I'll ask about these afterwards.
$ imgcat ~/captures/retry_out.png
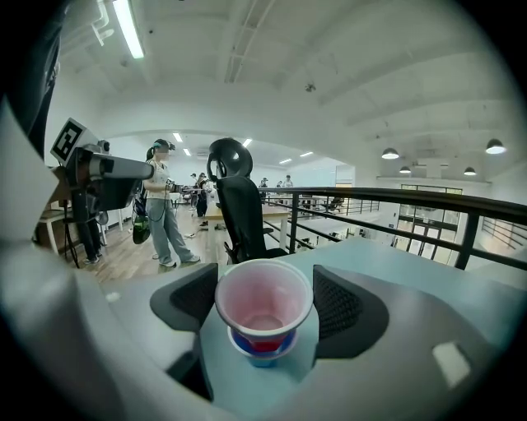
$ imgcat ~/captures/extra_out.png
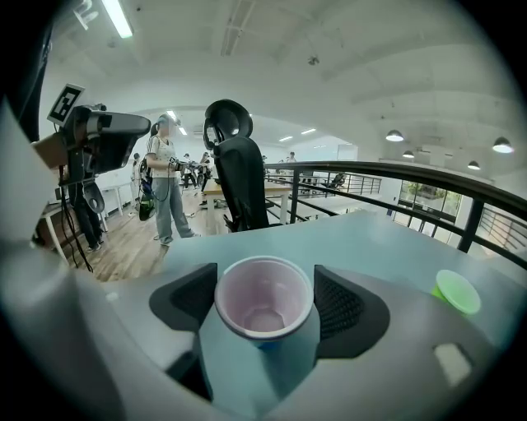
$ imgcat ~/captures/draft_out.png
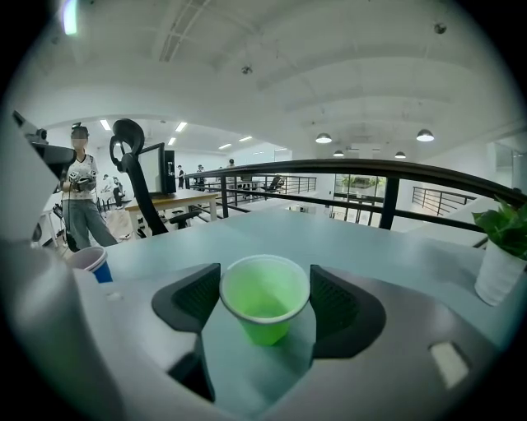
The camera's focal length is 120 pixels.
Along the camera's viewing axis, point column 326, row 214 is 6.50 m out.
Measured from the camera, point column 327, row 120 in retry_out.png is 3.03 m away.
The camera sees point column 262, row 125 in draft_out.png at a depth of 3.40 m.
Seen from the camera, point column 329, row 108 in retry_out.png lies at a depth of 2.84 m.
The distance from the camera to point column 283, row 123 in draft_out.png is 3.94 m.
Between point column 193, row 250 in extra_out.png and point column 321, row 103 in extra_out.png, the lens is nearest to point column 193, row 250 in extra_out.png.
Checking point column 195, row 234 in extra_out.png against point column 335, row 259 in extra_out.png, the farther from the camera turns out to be point column 195, row 234 in extra_out.png.
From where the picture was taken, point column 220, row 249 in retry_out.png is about 2.04 m away.
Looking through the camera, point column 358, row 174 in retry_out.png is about 4.17 m away.
